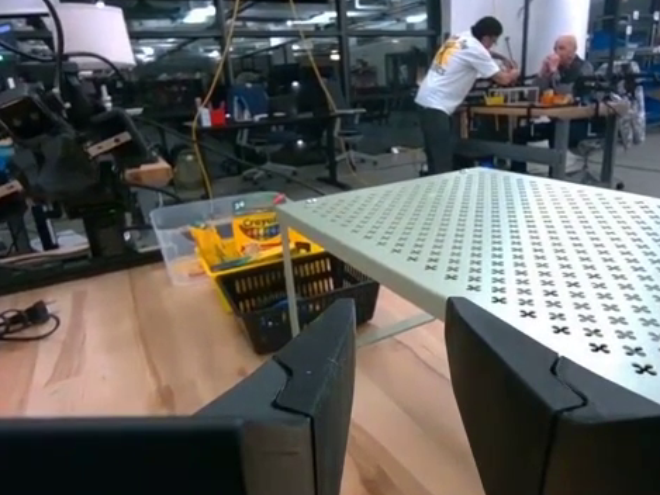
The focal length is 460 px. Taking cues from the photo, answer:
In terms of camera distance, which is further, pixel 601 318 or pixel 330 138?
pixel 330 138

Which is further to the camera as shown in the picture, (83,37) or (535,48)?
(535,48)

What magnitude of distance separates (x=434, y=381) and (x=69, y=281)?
0.542 metres

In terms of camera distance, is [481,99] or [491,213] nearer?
[491,213]

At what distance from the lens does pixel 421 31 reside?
4.739 metres

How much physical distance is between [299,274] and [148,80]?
166.68 inches

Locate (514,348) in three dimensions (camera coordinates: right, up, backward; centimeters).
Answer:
(3.2, -1.7, -7.7)

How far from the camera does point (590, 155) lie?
3.149 m

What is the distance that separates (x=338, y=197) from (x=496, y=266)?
0.621ft

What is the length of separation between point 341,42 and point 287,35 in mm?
522

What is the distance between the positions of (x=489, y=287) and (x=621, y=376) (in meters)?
0.078

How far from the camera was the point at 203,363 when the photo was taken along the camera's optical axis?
1.481 feet

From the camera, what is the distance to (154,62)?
417.7 cm

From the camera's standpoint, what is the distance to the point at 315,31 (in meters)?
4.456

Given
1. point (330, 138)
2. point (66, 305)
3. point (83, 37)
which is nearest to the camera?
point (66, 305)

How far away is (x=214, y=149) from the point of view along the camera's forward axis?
431.7 cm

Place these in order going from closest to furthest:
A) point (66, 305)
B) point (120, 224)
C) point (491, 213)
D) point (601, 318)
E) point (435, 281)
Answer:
point (601, 318) < point (435, 281) < point (491, 213) < point (66, 305) < point (120, 224)

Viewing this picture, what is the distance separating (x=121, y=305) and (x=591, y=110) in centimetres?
300.4

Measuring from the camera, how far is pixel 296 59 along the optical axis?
445.5 centimetres

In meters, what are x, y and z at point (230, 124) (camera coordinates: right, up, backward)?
(-0.840, 1.049, -3.981)

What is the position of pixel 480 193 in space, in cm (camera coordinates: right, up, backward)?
(12.9, 4.6, -38.3)

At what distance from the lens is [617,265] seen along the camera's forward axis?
22.7 cm

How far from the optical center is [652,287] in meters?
0.201
